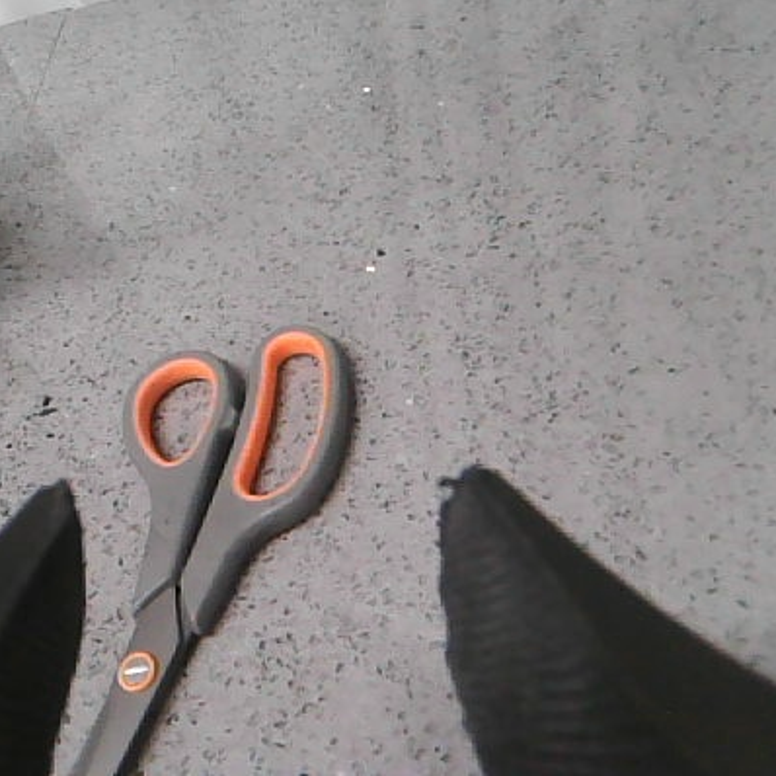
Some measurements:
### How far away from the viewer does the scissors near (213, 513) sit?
about 11.0 in

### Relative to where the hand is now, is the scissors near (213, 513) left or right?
left

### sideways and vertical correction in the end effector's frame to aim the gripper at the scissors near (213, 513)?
left by 0.6 in, then down by 3.5 in

